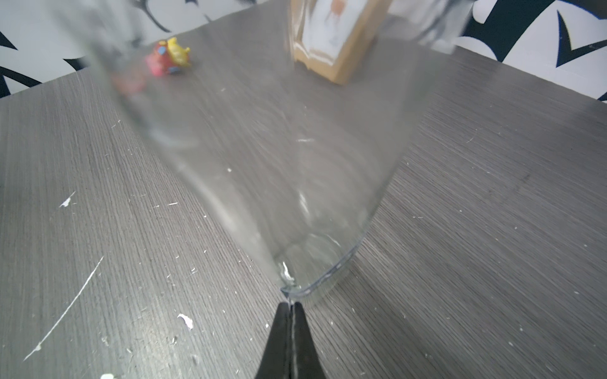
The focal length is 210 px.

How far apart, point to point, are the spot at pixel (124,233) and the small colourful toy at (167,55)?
Around 27.5 cm, point to point.
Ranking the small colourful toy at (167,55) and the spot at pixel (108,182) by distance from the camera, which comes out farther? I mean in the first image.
The small colourful toy at (167,55) is farther.
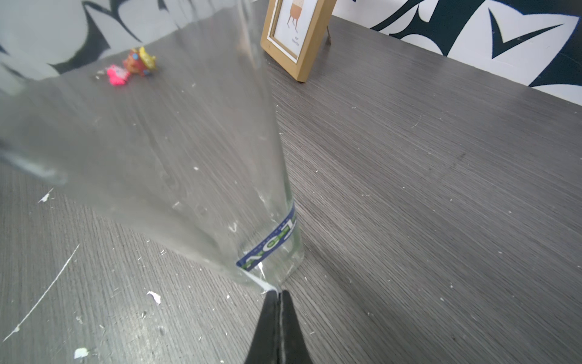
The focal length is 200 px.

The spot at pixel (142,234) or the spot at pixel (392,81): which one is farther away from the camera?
Looks like the spot at pixel (392,81).
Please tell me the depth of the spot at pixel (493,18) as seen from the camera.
It's 29.9 cm away.
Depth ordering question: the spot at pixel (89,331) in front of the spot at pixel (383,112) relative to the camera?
Yep.
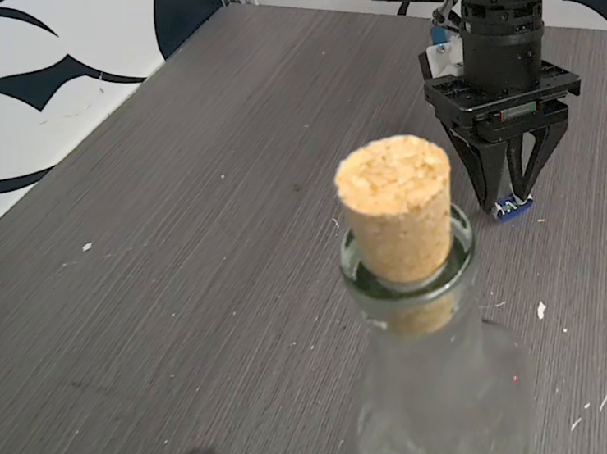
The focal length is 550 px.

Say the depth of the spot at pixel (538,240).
Approximately 41.2 cm.
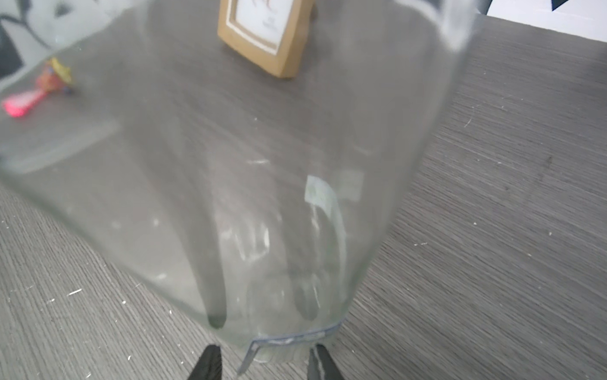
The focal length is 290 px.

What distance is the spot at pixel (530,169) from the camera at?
That's 24.1 cm.
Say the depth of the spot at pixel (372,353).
It's 17.0 cm away.
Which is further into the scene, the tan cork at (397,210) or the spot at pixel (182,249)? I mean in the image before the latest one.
The spot at pixel (182,249) is further away.
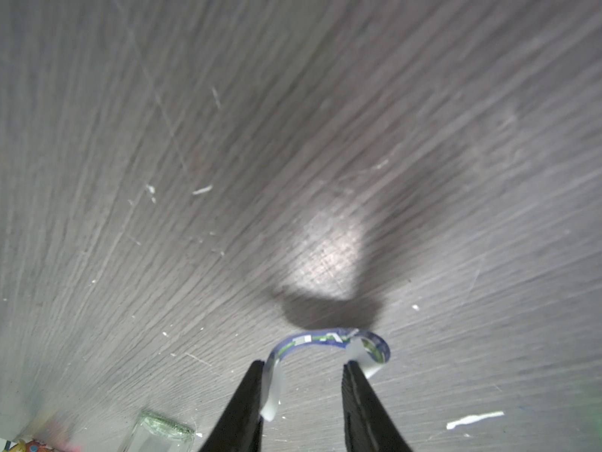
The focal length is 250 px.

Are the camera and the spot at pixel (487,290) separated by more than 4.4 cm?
Yep.
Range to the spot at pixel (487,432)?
It's 12.9 cm away.
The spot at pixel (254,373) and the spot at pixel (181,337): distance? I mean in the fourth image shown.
Estimated: 5.2 cm.
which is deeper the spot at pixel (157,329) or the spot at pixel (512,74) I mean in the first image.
That would be the spot at pixel (512,74).
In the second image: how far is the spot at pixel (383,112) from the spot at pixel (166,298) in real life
approx 32.5 cm
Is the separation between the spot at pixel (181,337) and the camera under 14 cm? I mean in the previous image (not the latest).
Nope.
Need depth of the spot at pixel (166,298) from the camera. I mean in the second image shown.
About 17.8 cm.
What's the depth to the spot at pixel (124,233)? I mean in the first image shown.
I'd say 21.9 cm.
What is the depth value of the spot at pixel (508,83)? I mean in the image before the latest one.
Somewhere near 30.5 cm.
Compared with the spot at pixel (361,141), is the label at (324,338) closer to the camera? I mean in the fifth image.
Nope.
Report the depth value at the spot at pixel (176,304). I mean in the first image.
Looks like 17.9 cm.
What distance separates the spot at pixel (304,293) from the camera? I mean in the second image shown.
It's about 17.0 cm away.
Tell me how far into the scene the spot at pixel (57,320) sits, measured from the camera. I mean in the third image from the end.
The spot at pixel (57,320) sits about 50.9 cm away.
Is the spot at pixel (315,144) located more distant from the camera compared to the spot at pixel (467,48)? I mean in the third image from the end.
Yep.
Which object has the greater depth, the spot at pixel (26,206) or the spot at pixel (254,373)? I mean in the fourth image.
The farther one is the spot at pixel (26,206).
